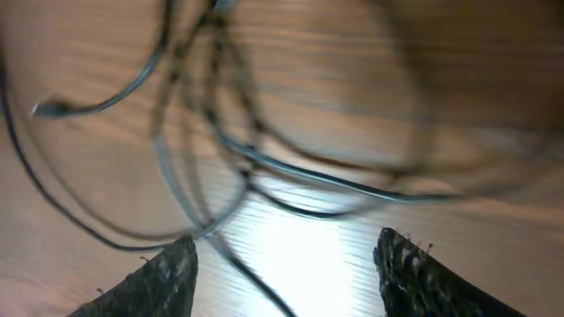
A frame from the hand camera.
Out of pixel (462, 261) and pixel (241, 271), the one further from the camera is pixel (241, 271).
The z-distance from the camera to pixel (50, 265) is 29.0 cm.
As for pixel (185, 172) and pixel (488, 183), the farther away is pixel (185, 172).
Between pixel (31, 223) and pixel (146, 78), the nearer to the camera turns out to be pixel (146, 78).
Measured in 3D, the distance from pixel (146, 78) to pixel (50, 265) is 23.3 cm.
